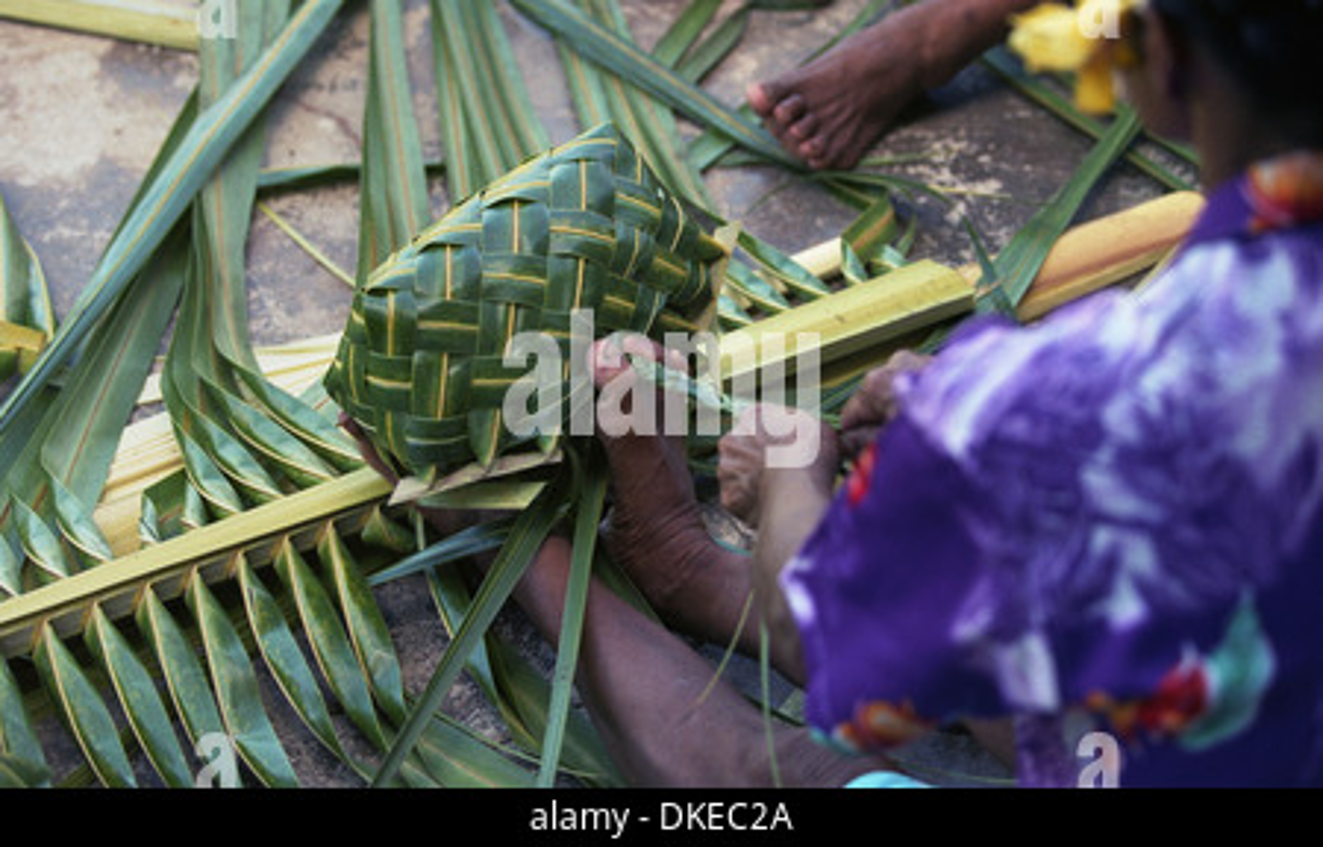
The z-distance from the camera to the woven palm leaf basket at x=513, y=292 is 160.8 cm.
